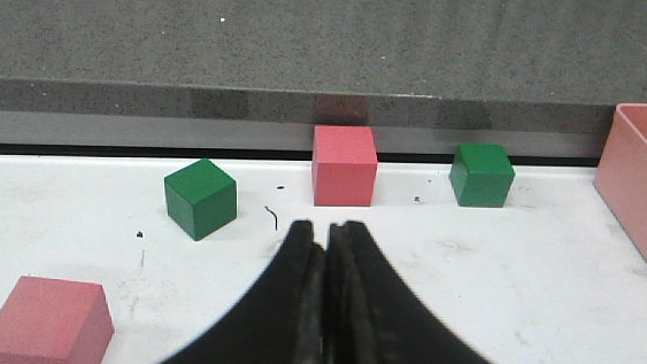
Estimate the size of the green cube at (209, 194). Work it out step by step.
True size ~ 7.1 cm
Edges: (169, 214), (234, 182)
Size in pixels = sqrt((234 - 169)**2 + (214 - 182)**2) = 72 px
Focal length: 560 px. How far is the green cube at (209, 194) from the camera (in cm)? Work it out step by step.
Distance = focal length * true size / size in pixels = 560 * 7.1 / 72 = 55.2 cm
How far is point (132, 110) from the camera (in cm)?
58.3
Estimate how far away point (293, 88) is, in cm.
57.8
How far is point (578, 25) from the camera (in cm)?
76.4
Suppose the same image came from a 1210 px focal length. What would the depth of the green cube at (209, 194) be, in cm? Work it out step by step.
Distance = focal length * true size / size in pixels = 1210 * 7.1 / 72 = 119.3 cm
